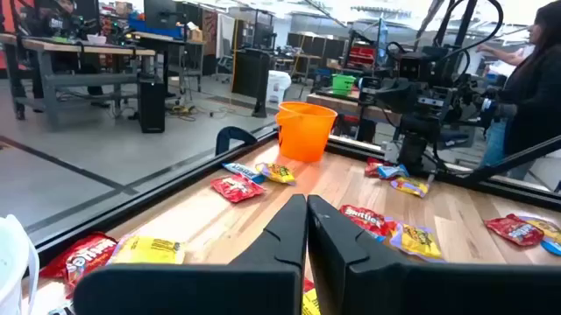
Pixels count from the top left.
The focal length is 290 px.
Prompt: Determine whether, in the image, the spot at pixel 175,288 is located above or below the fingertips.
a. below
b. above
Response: a

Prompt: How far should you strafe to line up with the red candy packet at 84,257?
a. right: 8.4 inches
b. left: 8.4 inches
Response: b

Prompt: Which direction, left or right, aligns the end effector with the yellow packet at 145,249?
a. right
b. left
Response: b

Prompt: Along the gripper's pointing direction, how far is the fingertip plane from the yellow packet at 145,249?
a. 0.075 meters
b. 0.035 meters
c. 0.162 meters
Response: c

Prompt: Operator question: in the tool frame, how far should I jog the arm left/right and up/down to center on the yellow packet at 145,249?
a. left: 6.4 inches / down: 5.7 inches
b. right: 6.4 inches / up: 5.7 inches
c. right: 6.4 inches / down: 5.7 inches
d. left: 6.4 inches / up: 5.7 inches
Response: a

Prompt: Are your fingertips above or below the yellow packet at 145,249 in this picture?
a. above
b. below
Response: a

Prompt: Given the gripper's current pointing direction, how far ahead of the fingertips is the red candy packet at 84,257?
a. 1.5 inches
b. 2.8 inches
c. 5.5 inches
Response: c

